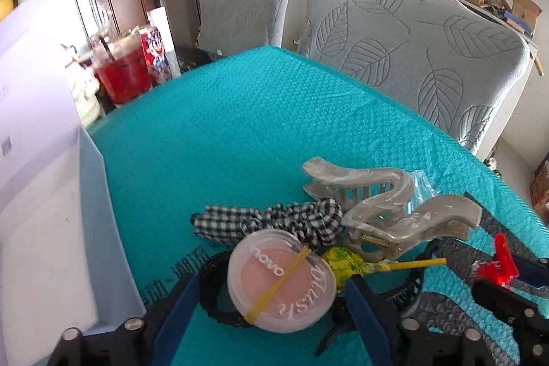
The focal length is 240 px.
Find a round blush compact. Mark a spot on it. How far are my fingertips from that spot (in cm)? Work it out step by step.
Where the fingertips would meet: pixel (268, 274), depth ≈ 13.1 cm
Round blush compact: pixel (263, 257), depth ≈ 11.6 cm
Forward = object depth - fingertip depth = 11.6 - 13.1 = -1.5 cm
Right of the fingertips ≈ -0.3 cm
Down from the fingertips ≈ -1.2 cm
Distance = sqrt(forward^2 + right^2 + down^2) = sqrt((-1.5)^2 + (-0.3)^2 + (-1.2)^2) = 1.9 cm
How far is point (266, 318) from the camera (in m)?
0.10
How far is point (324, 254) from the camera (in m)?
0.13
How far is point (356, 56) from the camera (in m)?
0.35
